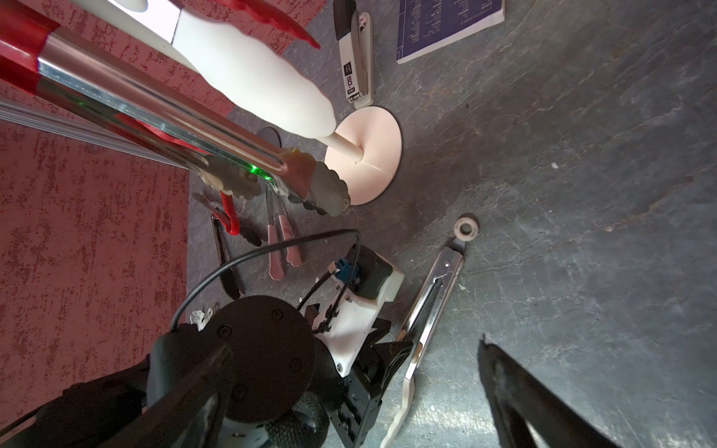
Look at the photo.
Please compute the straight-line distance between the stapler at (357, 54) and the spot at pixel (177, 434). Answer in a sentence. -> The 3D distance between the stapler at (357, 54) and the spot at pixel (177, 434) comes to 15.9 inches.
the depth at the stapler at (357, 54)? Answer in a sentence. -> In camera coordinates, the stapler at (357, 54) has a depth of 14.1 inches.
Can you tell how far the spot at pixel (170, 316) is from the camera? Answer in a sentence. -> The camera is separated from the spot at pixel (170, 316) by 28.6 inches.
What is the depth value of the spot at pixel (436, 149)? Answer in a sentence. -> Seen from the camera, the spot at pixel (436, 149) lies at a depth of 12.1 inches.
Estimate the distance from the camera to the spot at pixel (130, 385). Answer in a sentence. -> The spot at pixel (130, 385) sits 6.2 inches from the camera.
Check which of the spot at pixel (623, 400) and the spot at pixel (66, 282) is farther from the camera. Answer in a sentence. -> Of the two, the spot at pixel (623, 400) and the spot at pixel (66, 282), the farther is the spot at pixel (66, 282).
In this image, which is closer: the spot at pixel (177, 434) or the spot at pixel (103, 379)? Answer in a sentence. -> When the spot at pixel (177, 434) and the spot at pixel (103, 379) are compared by distance to the camera, the closer is the spot at pixel (177, 434).
